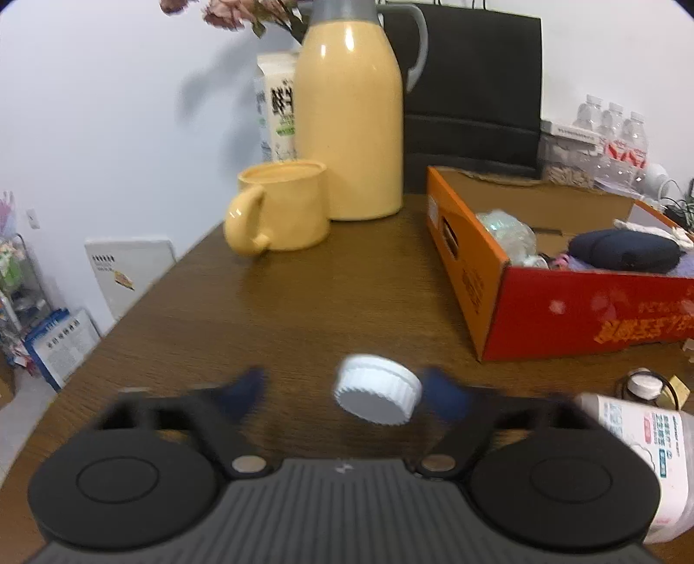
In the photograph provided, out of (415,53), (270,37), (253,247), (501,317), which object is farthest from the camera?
(270,37)

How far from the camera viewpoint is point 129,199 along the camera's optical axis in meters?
0.726

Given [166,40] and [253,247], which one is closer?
[253,247]

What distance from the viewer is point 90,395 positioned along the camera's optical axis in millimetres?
166

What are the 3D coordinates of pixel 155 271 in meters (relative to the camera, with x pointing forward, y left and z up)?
(0.833, 0.558, 0.055)

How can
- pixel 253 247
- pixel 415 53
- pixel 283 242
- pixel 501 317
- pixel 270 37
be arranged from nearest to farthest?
pixel 501 317
pixel 253 247
pixel 283 242
pixel 415 53
pixel 270 37

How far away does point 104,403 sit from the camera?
162 mm

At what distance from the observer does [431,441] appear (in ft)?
0.483

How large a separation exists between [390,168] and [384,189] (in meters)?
0.028

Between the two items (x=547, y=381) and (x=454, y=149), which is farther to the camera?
(x=454, y=149)

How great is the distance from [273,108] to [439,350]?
1.293 feet

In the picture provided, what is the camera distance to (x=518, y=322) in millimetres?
166

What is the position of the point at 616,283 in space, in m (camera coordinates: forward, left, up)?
(0.143, -0.162, 0.004)

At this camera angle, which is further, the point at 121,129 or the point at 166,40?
the point at 121,129

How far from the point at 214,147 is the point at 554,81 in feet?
2.384

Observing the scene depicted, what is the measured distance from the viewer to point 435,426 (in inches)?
6.07

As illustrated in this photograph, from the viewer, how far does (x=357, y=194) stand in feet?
1.210

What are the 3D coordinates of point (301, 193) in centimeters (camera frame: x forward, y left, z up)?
(30.4, 4.3, 9.4)

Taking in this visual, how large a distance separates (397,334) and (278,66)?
409 millimetres

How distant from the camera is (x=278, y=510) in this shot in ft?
0.150

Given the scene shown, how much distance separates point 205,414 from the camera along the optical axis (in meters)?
0.077

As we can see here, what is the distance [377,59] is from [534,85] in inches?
10.62

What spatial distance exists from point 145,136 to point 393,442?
83.7cm
